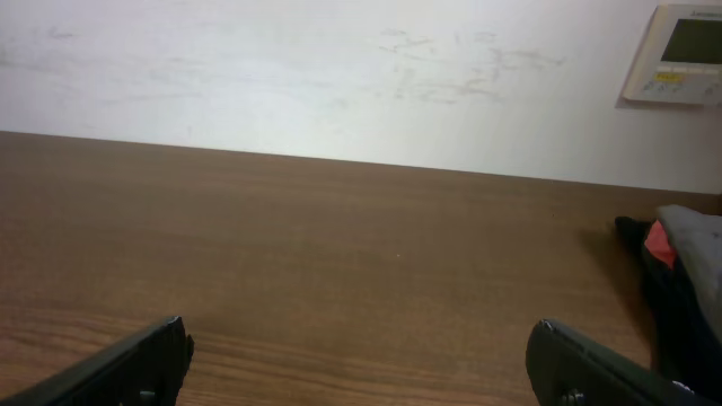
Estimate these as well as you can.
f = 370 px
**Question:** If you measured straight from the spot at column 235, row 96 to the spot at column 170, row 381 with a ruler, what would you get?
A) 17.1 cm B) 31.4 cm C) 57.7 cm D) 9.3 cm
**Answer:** C)

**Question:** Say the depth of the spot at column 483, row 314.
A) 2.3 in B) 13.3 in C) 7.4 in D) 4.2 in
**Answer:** B)

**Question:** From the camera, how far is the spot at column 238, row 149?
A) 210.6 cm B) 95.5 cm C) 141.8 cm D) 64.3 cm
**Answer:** D)

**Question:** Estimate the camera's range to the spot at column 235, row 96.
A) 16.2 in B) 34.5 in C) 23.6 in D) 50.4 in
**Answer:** C)

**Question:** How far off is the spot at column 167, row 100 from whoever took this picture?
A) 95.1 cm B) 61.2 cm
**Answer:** B)

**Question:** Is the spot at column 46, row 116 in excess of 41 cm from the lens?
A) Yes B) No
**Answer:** A)

